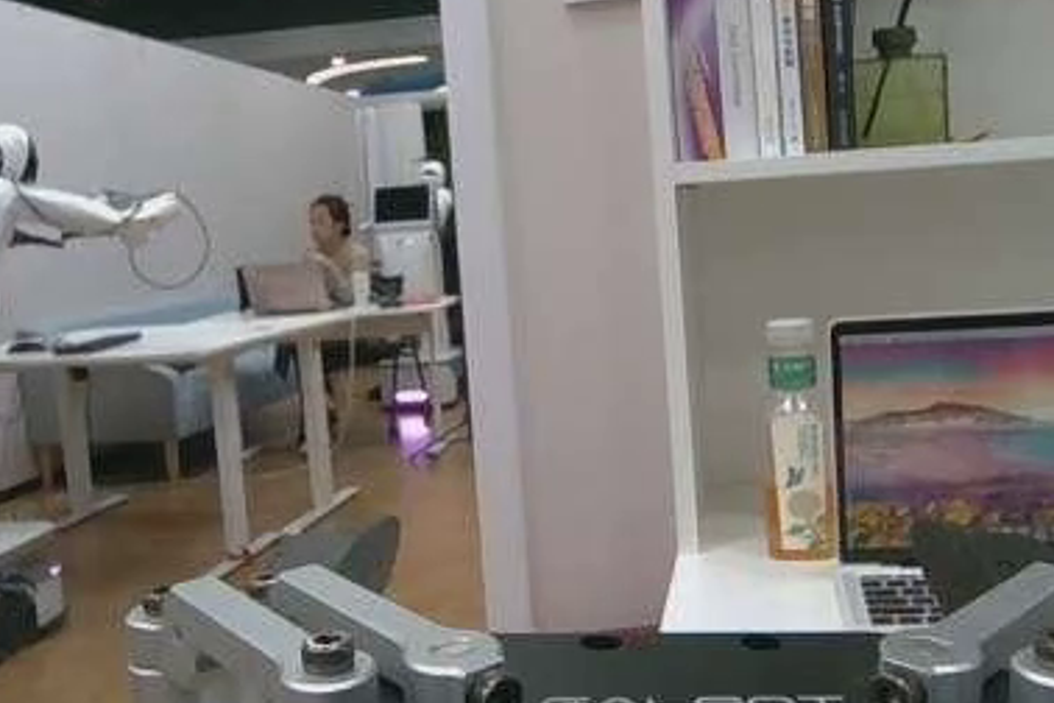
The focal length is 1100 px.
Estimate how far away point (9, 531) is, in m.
2.894
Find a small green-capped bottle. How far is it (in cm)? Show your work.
Pixel: (798, 442)
Endpoints: (798, 318), (803, 558)
Span in the image = √((803 - 798)² + (558 - 318)²) = 240 px
True span ≈ 20.3 cm
Distance from the camera = focal length × true span / span in the image = 1100 × 20.3 / 240 = 93.0 cm
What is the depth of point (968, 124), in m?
1.132
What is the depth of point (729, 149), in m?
0.991
